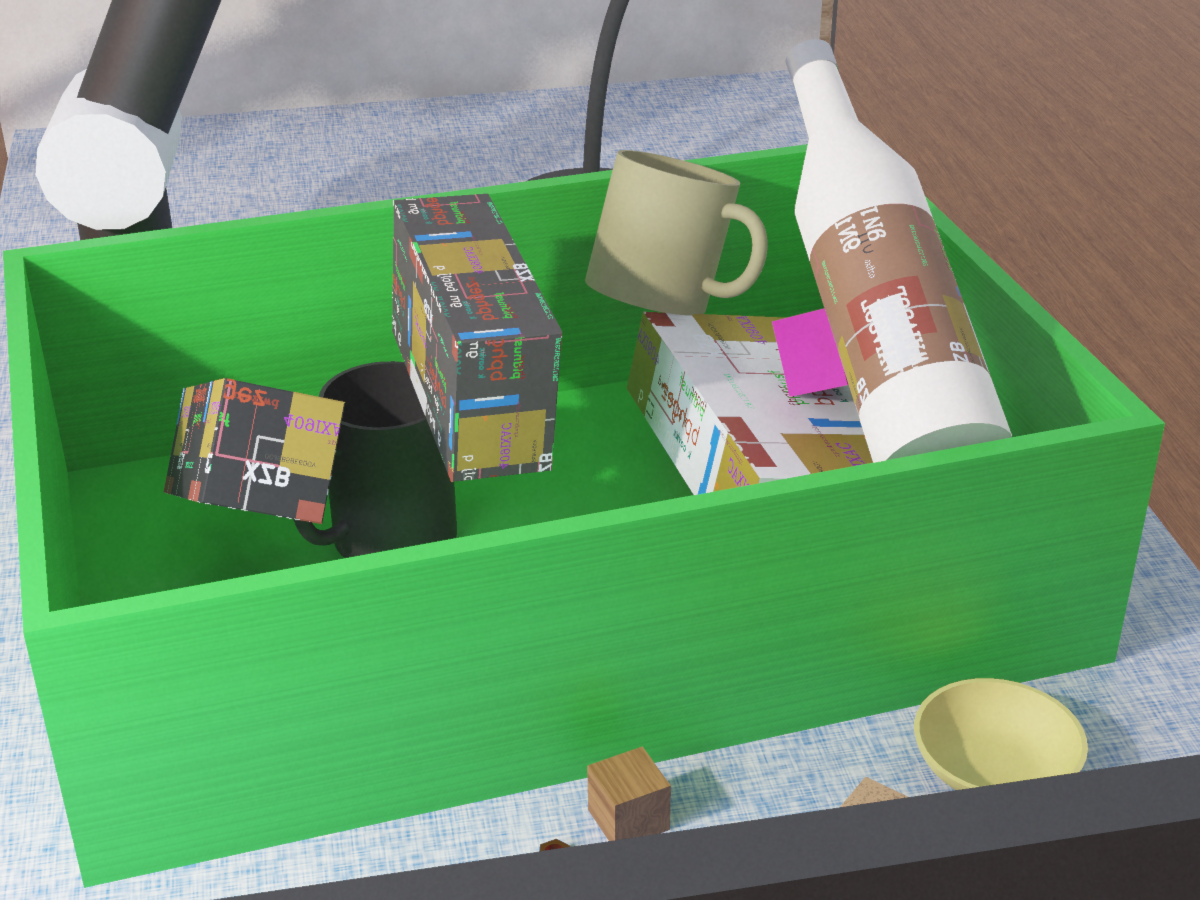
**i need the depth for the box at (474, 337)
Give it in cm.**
97.3

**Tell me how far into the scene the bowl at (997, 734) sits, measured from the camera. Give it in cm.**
99.6

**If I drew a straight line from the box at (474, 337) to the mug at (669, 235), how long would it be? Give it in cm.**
21.7

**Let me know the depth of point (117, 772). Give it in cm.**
87.4

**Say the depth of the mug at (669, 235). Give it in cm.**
114.2

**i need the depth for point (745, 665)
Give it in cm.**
96.4

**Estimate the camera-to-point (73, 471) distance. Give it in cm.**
121.9

